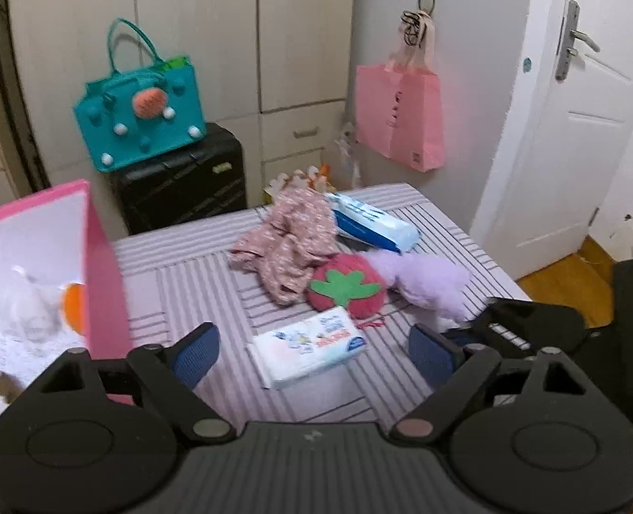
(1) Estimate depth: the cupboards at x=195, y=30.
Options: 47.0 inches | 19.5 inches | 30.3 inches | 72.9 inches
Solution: 30.3 inches
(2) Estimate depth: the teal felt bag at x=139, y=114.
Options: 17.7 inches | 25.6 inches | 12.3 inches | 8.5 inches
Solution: 25.6 inches
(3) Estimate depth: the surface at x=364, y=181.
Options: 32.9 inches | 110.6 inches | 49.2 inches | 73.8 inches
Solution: 49.2 inches
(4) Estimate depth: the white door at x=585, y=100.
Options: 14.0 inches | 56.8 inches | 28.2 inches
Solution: 28.2 inches
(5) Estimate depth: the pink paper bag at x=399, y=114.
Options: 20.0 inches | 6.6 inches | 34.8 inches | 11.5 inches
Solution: 34.8 inches
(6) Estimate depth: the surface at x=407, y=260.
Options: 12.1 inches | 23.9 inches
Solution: 12.1 inches
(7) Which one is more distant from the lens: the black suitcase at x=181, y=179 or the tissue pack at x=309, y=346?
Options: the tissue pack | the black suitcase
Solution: the black suitcase
